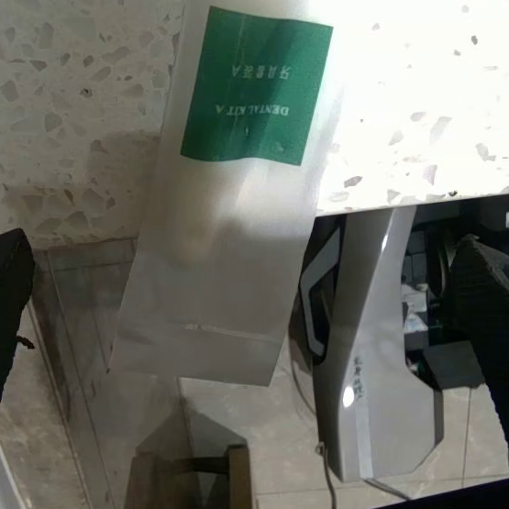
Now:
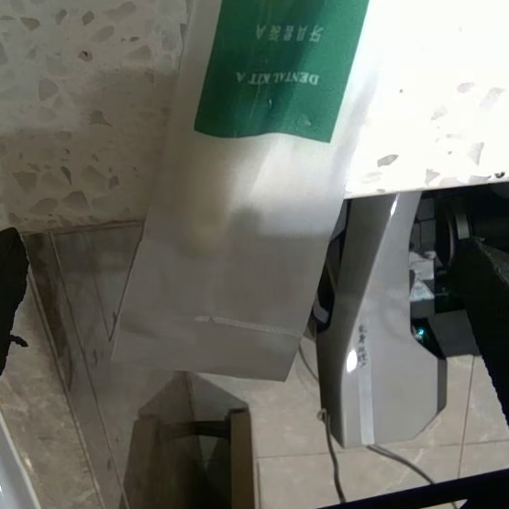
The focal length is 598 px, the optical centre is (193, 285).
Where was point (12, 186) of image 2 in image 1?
[20, 208]
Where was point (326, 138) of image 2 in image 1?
[297, 161]
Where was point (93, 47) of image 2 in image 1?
[92, 85]
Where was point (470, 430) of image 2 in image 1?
[470, 464]
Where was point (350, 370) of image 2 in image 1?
[347, 404]
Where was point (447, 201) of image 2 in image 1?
[437, 235]
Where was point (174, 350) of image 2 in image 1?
[166, 356]
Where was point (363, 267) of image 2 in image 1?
[357, 300]
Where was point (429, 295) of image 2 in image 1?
[423, 327]
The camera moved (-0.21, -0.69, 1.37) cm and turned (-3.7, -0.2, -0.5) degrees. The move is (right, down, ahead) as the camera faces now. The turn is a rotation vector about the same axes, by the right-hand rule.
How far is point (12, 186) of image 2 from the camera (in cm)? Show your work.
Same point in image 1: (20, 208)
Lens distortion: small
With the camera's turn undone = (20, 208) rotated by (3.7, 0.2, 0.5) degrees = (21, 167)
Parallax in y = 167 − 186 = -19 px
Pixels from centre = 167 − 285 = -118 px
Depth = (focal length × move down − pixels from centre × move ahead) / parallax = (598 × (-0.69) − (-118) × 1.37) / (-19) = (-412.62 − (-161.66)) / (-19) = -250.96 / (-19) = 13.2 cm
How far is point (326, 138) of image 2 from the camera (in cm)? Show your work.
Same point in image 1: (297, 161)
Lens distortion: small
With the camera's turn undone = (297, 161) rotated by (3.7, 0.2, 0.5) degrees = (302, 121)
Parallax in x = 302 − 326 = -24 px
Pixels from centre = 302 − 193 = 109 px
Depth = (focal length × move right − pixels from centre × move ahead) / parallax = (598 × (-0.21) − 109 × 1.37) / (-24) = (-125.58 − 149.33) / (-24) = -274.91 / (-24) = 11.5 cm
